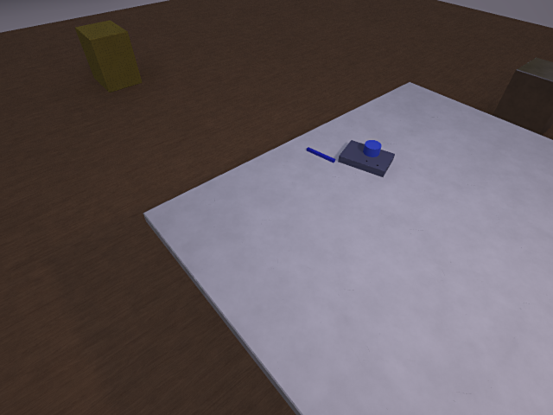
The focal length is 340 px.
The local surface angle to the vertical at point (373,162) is 89 degrees.
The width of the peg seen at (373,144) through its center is 41 mm.
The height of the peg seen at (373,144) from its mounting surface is 24 mm.
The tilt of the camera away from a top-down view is 45 degrees.
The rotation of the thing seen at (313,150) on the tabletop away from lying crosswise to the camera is 38 degrees.
